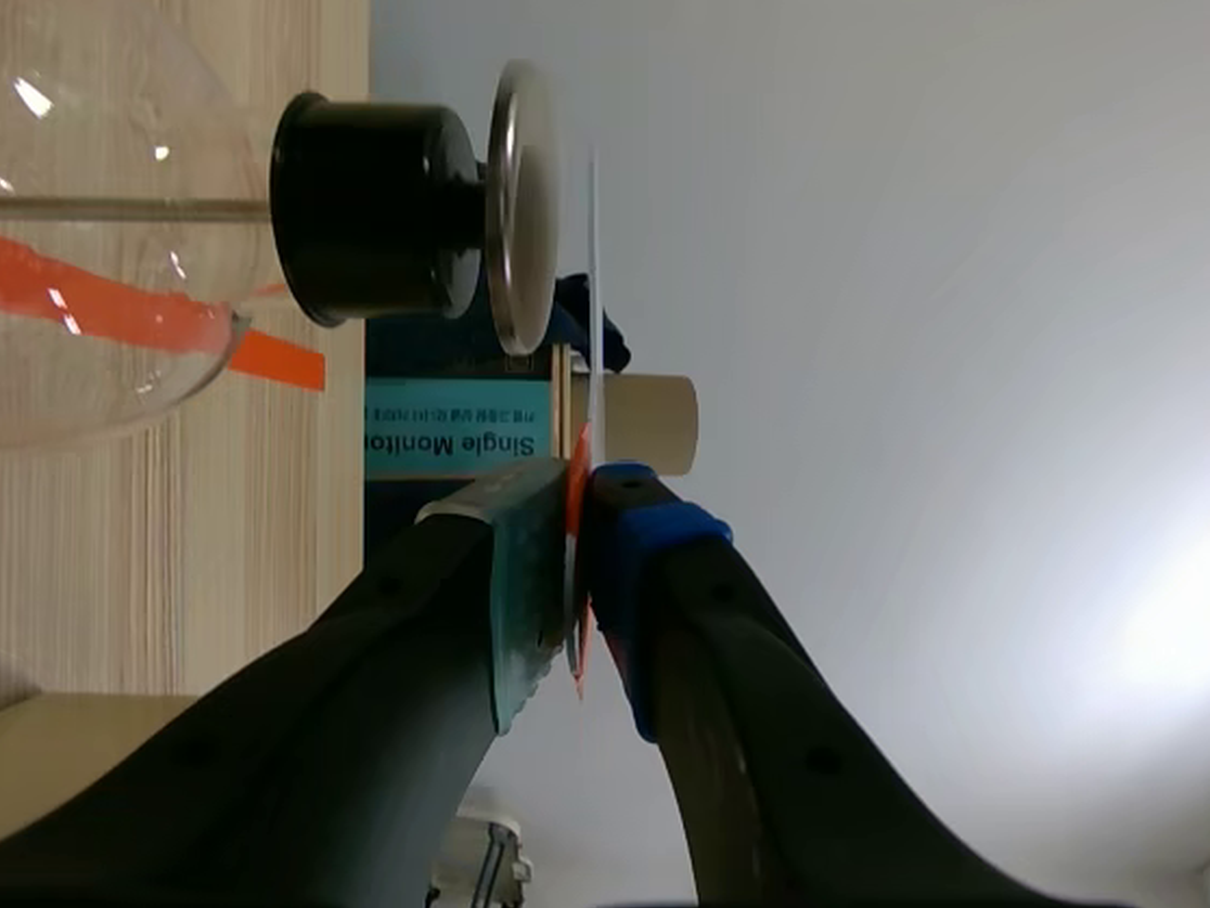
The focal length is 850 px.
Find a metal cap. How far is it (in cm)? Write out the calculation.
Location: (523, 202)
Edge pixels: (521, 61), (521, 356)
Size in pixels = 356 - 61 = 295 px
Physical size ≈ 4.7 cm
Distance from the camera = focal length * physical size / size in pixels = 850 * 4.7 / 295 = 13.5 cm
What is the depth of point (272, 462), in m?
0.382
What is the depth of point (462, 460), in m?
0.580
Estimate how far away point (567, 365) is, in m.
0.600
